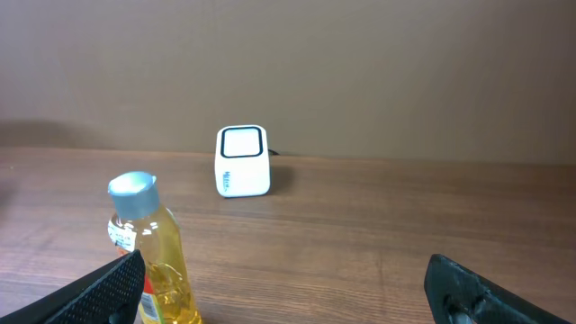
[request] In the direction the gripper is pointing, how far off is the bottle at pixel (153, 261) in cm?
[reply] The axial distance from the jaws to the bottle at pixel (153, 261) is 9.1cm.
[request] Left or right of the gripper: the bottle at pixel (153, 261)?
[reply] Measured against the claw, the bottle at pixel (153, 261) lies left.
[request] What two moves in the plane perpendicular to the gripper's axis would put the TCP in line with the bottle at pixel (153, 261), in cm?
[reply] In the end effector's frame, pointing the fingers straight at the bottle at pixel (153, 261) calls for a shift of 9.7cm left and 8.4cm down.
